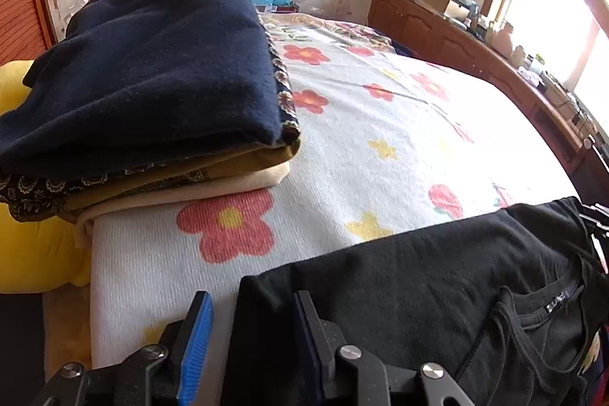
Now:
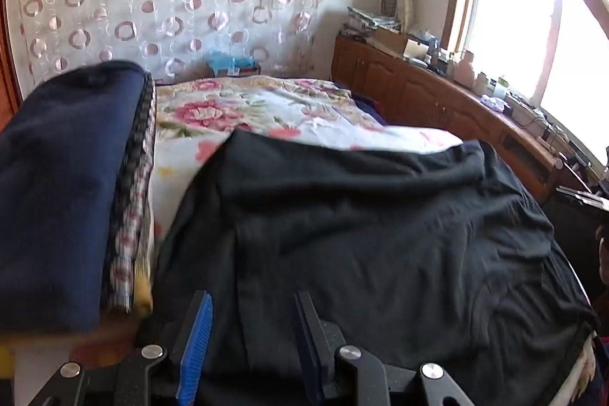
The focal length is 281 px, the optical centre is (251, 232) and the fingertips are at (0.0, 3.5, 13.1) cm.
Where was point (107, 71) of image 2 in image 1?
out of view
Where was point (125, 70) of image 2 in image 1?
out of view
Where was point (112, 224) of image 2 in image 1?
[271, 61]
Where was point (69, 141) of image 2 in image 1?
out of view
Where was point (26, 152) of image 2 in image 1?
[148, 2]
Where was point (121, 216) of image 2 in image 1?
[276, 63]
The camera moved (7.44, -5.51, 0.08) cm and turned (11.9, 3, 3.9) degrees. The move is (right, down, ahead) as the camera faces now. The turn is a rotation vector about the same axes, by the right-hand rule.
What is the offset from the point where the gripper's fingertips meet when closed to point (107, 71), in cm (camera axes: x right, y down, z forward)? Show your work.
In image 1: out of view, so can't triangulate
Estimated depth ≈ 22.6 cm
Right of the camera ≈ -14.9 cm
Down from the camera ≈ -16.6 cm
From the fingertips = (right, down, depth) - fingertips = (-14.9, -16.6, 22.6) - (0.0, 3.5, 13.1) = (-14.9, -20.1, 9.5) cm
Between the fingers? no
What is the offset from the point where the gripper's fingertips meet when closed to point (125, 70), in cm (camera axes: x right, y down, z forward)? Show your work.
In image 1: out of view, so can't triangulate
Estimated depth ≈ 23.5 cm
Right of the camera ≈ -13.1 cm
Down from the camera ≈ -16.8 cm
From the fingertips = (right, down, depth) - fingertips = (-13.1, -16.8, 23.5) - (0.0, 3.5, 13.1) = (-13.1, -20.3, 10.4) cm
Between the fingers? no
